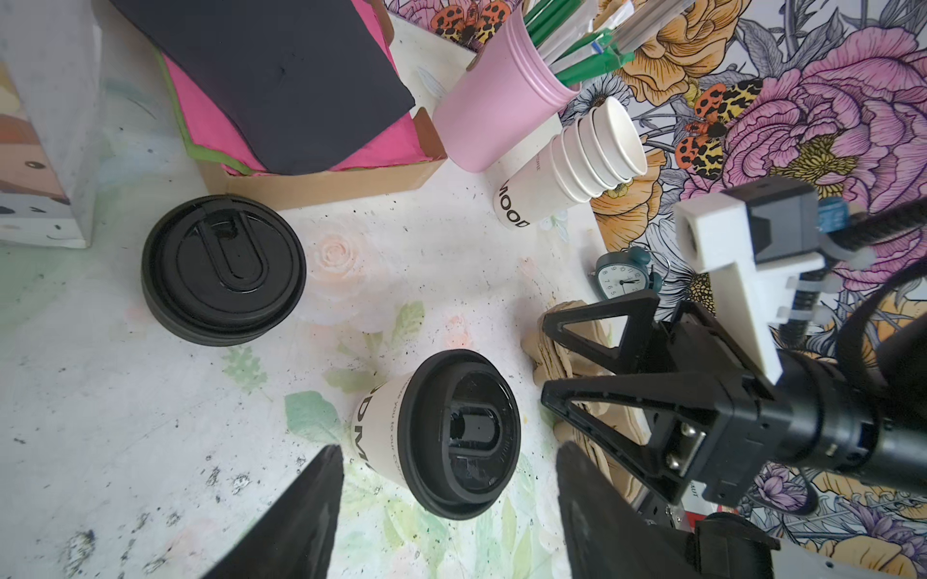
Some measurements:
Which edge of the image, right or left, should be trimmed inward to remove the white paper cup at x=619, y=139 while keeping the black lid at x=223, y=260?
right

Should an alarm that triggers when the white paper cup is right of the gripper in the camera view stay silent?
no

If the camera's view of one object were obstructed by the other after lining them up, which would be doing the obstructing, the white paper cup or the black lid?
the black lid

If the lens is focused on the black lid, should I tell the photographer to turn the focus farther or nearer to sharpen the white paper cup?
farther

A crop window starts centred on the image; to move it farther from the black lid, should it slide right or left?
right

